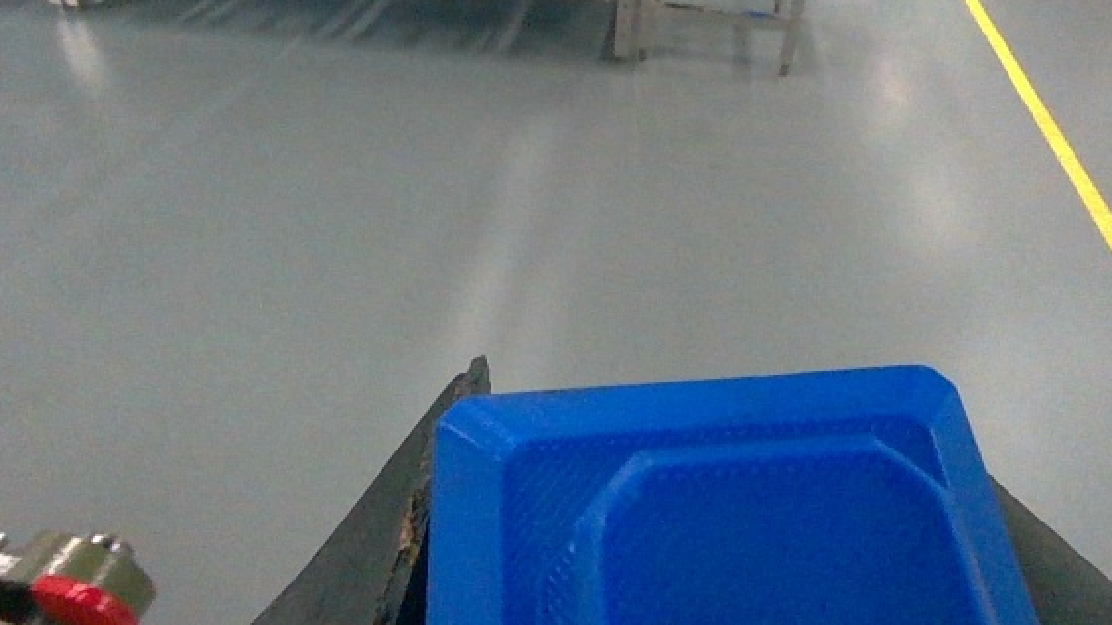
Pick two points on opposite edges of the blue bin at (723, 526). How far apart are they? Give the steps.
Real size ≈ 4.7 cm
Edges: (432, 526), (1004, 526)
Size in pixels = 1004 − 432 = 572 px
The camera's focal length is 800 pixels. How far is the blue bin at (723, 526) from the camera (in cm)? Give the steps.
Distance from the camera = focal length × real size ÷ size in pixels = 800 × 4.7 ÷ 572 = 6.6 cm
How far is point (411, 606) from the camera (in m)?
0.062
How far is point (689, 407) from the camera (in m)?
0.067
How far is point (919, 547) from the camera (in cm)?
6.3
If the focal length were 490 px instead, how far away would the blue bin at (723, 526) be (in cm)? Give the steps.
Distance from the camera = focal length × real size ÷ size in pixels = 490 × 4.7 ÷ 572 = 4.0 cm
